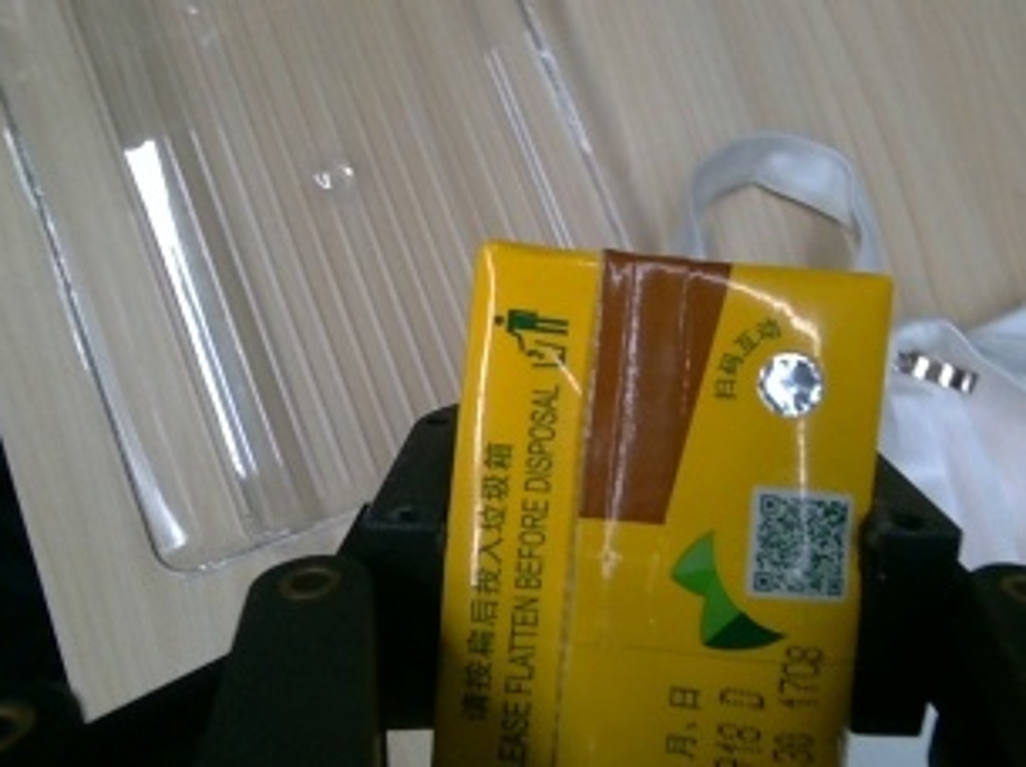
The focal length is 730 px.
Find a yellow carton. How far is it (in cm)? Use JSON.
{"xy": [671, 398], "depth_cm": 7.2}
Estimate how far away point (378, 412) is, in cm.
27.9
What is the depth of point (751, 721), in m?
0.072
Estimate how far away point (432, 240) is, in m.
0.288
